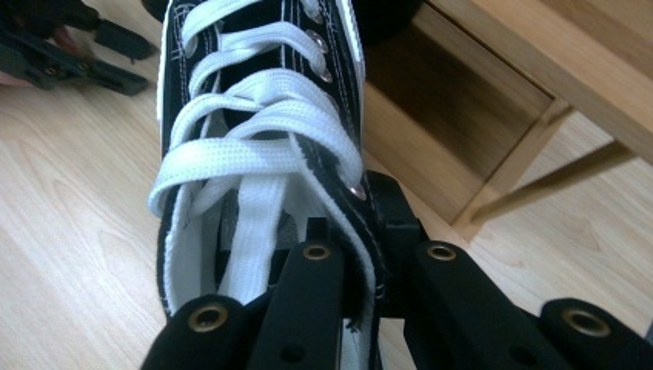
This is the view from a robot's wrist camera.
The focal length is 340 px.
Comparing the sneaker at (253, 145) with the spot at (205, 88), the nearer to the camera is the sneaker at (253, 145).
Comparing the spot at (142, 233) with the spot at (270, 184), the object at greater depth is the spot at (142, 233).
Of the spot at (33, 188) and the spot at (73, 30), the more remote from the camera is the spot at (73, 30).
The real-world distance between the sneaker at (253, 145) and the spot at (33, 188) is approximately 28.0 cm.
